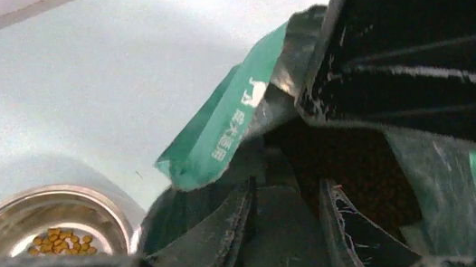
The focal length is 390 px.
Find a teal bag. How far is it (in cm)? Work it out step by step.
Pixel: (195, 158)
Edges: (173, 186), (275, 62)
Size in pixels = √((275 − 173)² + (186 − 62)²) = 161 px
Physical size ≈ 4.8 cm
Depth = focal length × physical size / size in pixels = 390 × 4.8 / 161 = 11.6 cm
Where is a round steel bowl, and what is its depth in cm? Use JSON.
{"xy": [67, 207], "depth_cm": 33.8}
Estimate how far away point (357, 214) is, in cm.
10.7
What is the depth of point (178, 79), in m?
0.459
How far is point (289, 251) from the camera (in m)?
0.109
